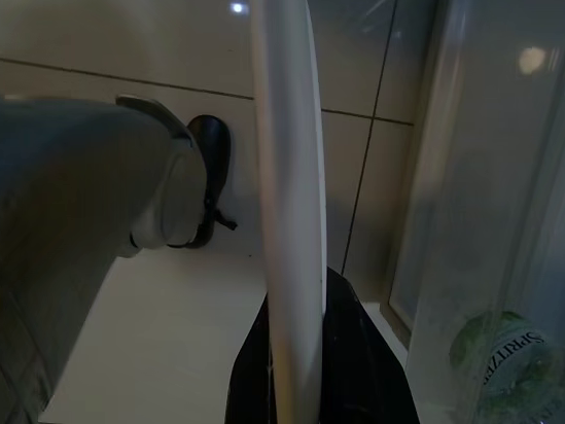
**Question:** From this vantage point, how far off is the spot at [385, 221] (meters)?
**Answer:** around 0.64 m

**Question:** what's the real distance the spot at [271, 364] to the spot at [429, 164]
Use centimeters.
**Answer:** around 50 cm

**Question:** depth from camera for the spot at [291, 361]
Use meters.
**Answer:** around 0.06 m

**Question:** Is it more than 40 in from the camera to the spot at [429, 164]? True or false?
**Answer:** false

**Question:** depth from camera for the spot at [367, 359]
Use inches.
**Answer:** around 3 in

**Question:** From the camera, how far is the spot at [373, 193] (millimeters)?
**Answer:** around 628 mm

